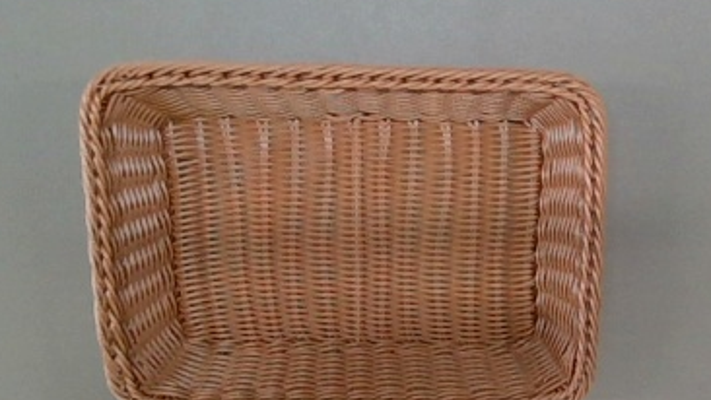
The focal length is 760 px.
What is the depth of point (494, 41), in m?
0.544
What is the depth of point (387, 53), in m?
0.542
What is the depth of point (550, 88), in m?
0.494
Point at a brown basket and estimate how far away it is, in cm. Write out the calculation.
Position in the image: (325, 239)
Edge pixels: (92, 239), (601, 239)
Apparent size = 601 - 92 = 509 px
Real size ~ 34.1 cm
Distance from the camera = focal length * real size / apparent size = 760 * 34.1 / 509 = 50.9 cm
